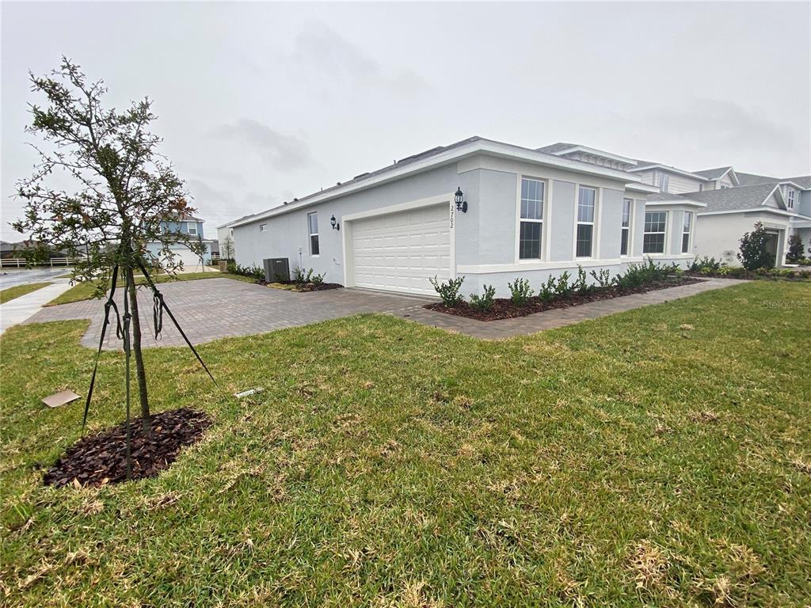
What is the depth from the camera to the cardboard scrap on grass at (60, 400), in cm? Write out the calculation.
Opposite edges: (44, 404), (77, 393)
Actual size across the line of sight ≈ 35.3 cm
Apparent size = √((77 - 44)² + (404 - 393)²) = 35 px
Focal length ≈ 360 px
Distance from the camera = focal length · actual size / apparent size = 360 · 35.3 / 35 = 363.1 cm
